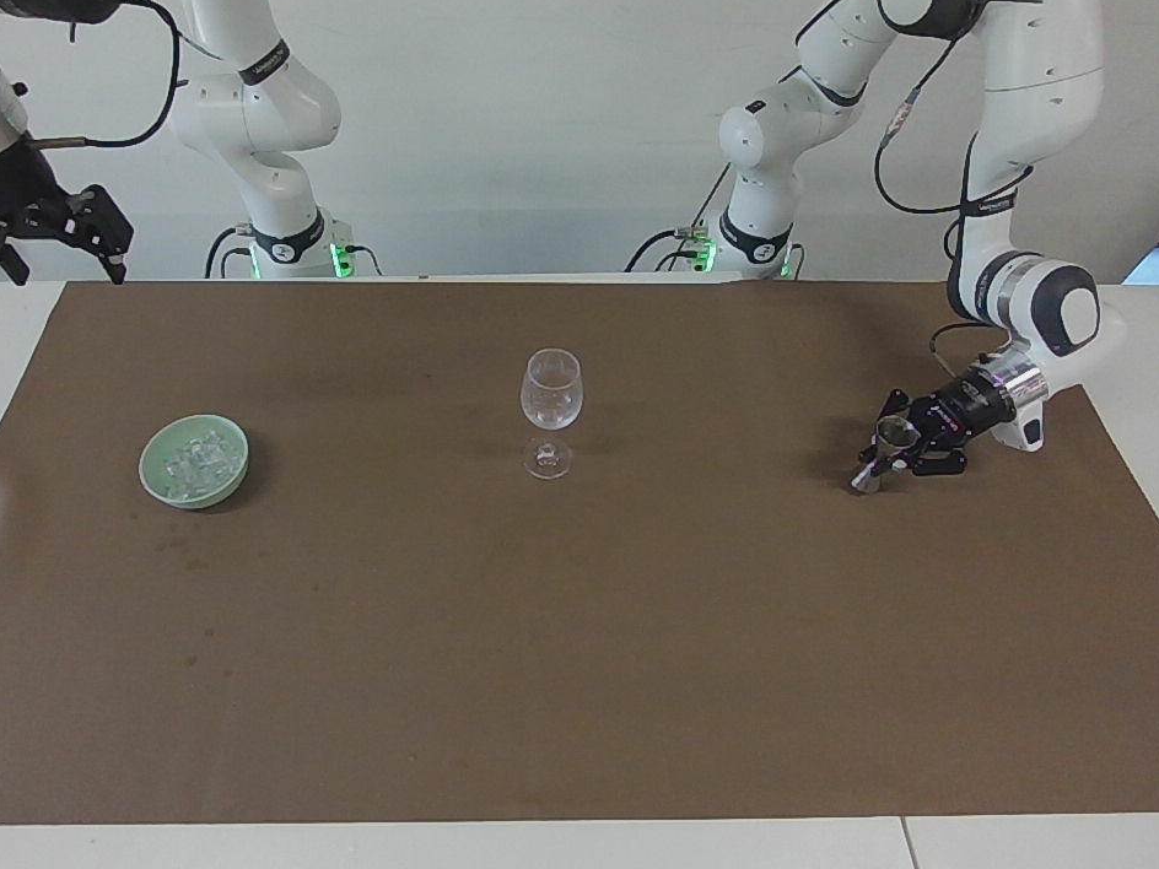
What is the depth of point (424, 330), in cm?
118.2
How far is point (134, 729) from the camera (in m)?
0.83
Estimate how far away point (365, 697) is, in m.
0.85
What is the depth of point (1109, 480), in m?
1.05
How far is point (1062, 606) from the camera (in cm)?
93.4
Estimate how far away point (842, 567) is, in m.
0.95
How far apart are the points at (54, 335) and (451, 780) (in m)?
0.90
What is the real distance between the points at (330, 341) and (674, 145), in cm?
103.0
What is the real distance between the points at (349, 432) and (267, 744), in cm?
41.9
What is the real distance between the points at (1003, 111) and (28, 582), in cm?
126.1
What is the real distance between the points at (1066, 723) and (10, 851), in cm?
113.8
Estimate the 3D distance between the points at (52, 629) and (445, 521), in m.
0.48
